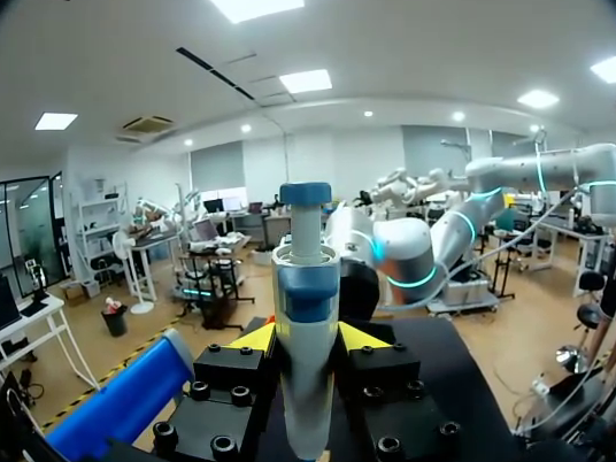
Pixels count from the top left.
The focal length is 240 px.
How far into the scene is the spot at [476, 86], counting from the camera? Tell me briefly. 240cm.
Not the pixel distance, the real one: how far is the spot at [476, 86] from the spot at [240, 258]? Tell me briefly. Somewhere around 490cm.
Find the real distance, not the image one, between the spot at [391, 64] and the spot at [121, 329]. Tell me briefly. Somewhere around 409cm.
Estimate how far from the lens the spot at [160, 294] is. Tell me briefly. I'd say 279cm.
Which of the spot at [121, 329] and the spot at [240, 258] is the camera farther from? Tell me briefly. The spot at [240, 258], I'd say.
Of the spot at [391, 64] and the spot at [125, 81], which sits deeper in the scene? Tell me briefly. I'd go with the spot at [391, 64].
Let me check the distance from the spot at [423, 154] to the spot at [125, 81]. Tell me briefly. Close to 546cm.
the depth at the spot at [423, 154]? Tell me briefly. Estimated at 479cm.
